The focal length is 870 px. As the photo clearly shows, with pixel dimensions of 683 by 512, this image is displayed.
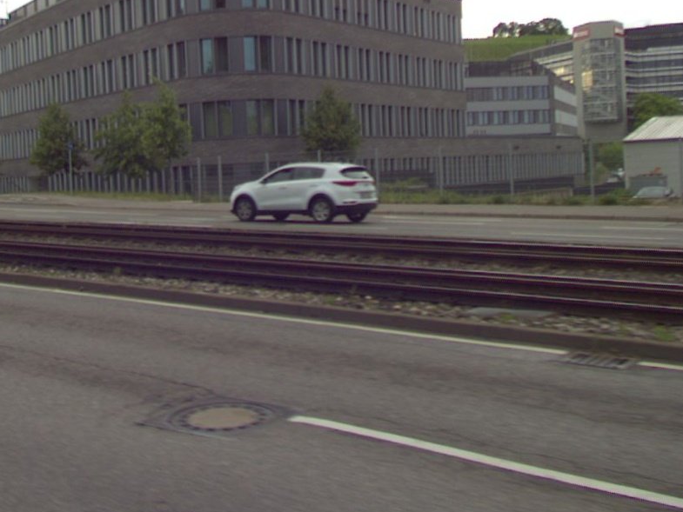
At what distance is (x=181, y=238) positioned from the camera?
1670cm

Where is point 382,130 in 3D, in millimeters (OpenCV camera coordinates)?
(2690, -8363, 60269)

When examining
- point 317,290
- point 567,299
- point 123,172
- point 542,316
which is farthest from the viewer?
point 123,172

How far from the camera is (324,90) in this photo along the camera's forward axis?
178 ft

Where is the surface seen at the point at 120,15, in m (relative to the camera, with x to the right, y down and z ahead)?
(-14.42, -15.25, 54.34)

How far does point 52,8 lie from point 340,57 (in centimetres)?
2255

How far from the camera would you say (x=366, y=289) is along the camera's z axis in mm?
10412

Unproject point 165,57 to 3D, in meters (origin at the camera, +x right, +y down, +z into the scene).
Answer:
(-10.58, -11.60, 50.80)

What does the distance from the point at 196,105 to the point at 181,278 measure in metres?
39.5

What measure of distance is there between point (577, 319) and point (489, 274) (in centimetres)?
305

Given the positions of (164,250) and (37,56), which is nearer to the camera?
(164,250)

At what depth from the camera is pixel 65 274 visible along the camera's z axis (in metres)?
12.2

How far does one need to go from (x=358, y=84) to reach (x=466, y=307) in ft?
164

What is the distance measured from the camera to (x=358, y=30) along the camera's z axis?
5772cm

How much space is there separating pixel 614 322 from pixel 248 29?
44.1 m

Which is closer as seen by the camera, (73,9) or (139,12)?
(139,12)

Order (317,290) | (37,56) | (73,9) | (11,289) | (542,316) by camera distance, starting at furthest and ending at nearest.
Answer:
1. (37,56)
2. (73,9)
3. (11,289)
4. (317,290)
5. (542,316)

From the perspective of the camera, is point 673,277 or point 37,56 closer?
point 673,277

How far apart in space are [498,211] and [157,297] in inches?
713

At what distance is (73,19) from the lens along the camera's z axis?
5861cm

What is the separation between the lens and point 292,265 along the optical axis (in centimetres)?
1225

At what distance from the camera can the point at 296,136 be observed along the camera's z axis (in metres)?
49.9

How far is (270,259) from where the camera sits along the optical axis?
13039mm
